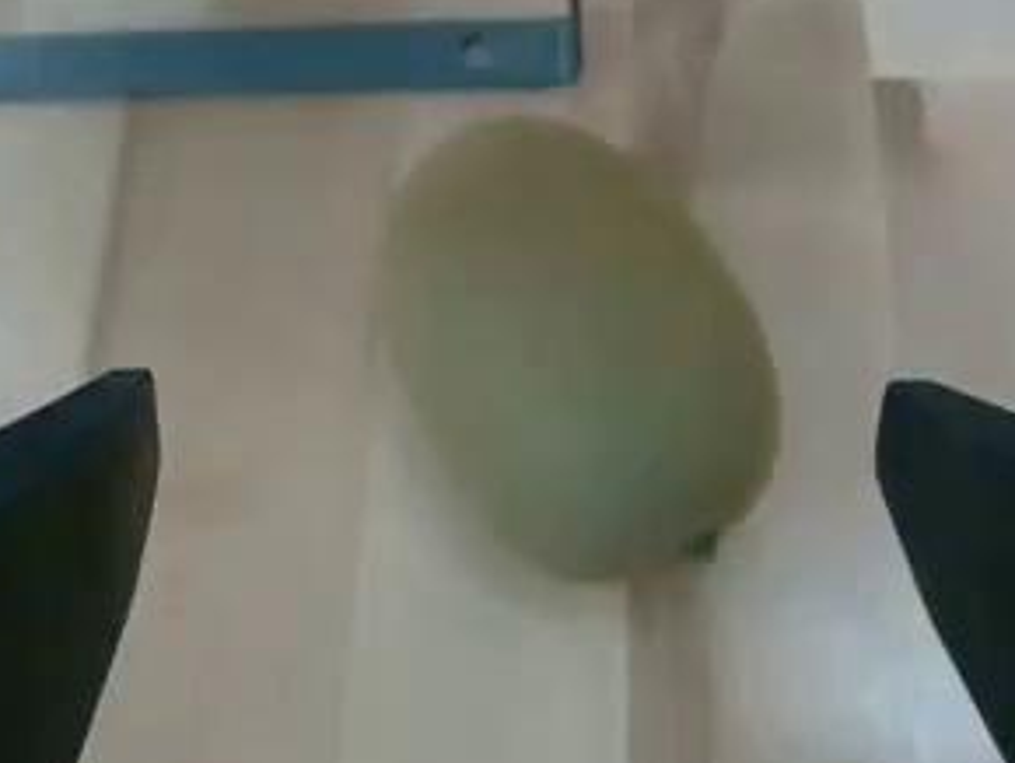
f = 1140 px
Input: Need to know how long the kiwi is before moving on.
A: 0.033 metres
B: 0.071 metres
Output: B: 0.071 metres
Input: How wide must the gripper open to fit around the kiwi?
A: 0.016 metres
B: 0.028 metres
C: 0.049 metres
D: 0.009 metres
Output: C: 0.049 metres
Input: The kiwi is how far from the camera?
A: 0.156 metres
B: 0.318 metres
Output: A: 0.156 metres
